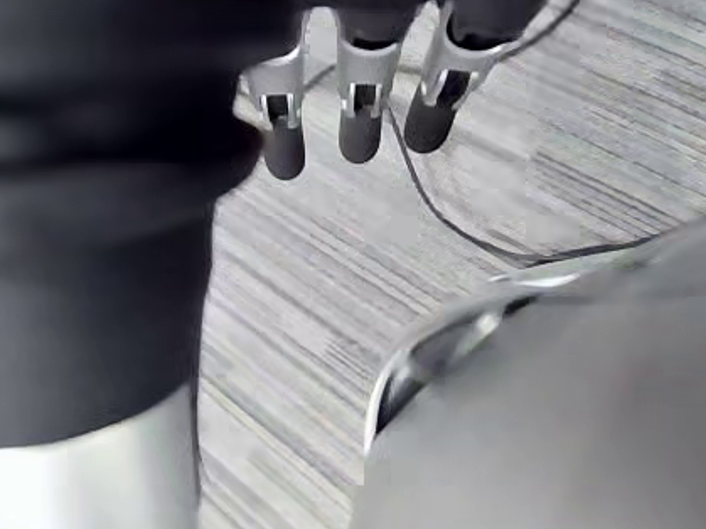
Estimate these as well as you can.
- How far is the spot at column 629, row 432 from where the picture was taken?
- 15.8 centimeters
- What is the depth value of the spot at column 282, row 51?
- 6.5 centimeters
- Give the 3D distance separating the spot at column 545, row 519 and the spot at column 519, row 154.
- 48.7 centimeters
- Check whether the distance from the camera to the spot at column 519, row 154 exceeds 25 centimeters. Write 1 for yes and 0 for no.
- 1
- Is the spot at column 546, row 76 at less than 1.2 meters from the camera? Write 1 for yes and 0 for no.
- 1
